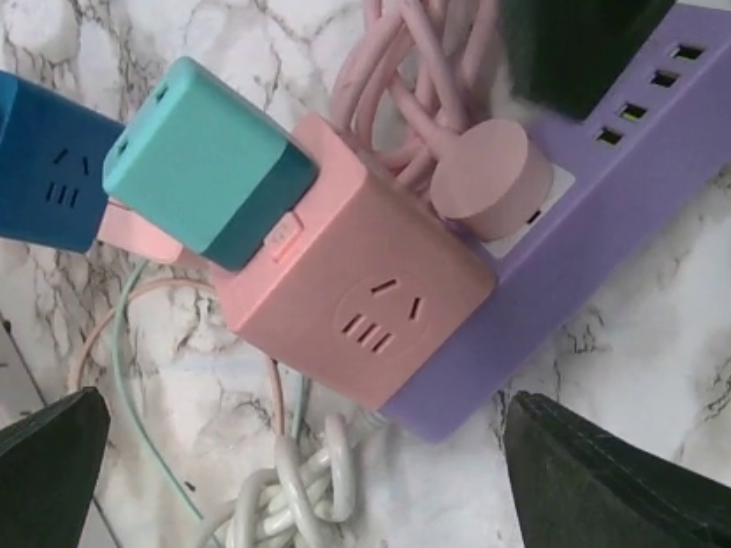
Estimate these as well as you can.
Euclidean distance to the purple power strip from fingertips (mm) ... 141
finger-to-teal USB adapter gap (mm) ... 74
